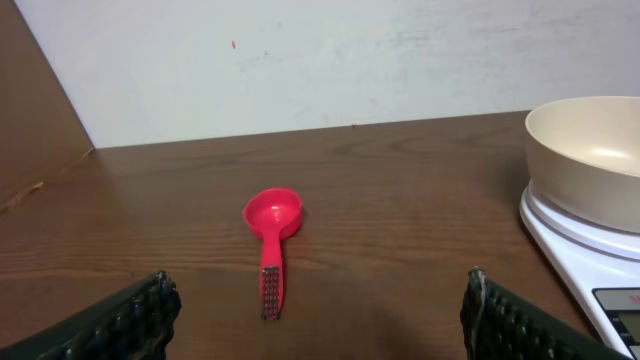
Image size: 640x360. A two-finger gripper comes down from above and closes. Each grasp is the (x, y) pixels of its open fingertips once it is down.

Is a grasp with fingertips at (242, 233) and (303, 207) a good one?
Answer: Yes

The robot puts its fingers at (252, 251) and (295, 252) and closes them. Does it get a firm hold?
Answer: Yes

